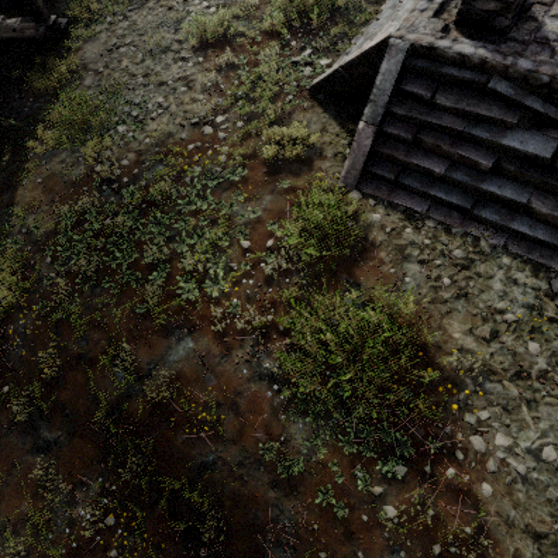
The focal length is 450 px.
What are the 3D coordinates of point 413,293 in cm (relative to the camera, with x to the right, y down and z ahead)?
(181, 16, 642)

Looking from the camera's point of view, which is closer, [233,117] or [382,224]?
[382,224]

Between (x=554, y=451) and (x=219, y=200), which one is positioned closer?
(x=554, y=451)

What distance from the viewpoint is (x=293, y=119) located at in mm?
8086

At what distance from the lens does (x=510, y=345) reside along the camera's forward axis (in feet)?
19.6

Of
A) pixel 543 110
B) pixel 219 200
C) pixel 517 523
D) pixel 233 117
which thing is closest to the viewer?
pixel 517 523

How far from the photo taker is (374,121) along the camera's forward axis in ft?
22.2

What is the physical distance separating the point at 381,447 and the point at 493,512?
1254 mm

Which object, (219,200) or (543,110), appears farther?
(219,200)

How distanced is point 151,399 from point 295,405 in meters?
2.00

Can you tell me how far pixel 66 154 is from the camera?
28.2 ft

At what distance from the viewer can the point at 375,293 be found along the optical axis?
623cm

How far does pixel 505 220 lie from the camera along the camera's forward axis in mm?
6436

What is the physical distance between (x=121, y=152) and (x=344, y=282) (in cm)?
503

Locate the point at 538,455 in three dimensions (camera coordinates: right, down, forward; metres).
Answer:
(2.84, 1.91, 5.47)

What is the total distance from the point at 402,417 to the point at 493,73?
458 cm

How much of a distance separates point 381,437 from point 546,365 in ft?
7.09

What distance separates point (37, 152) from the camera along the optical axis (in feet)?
28.3

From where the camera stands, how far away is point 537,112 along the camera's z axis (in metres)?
6.01

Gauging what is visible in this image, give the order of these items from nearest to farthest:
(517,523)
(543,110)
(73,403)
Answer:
(517,523) → (543,110) → (73,403)

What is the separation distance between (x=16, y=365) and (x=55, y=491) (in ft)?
6.63

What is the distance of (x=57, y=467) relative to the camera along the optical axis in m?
6.51

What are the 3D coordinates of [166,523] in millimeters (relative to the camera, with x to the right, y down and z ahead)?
(-1511, 3177, 6174)
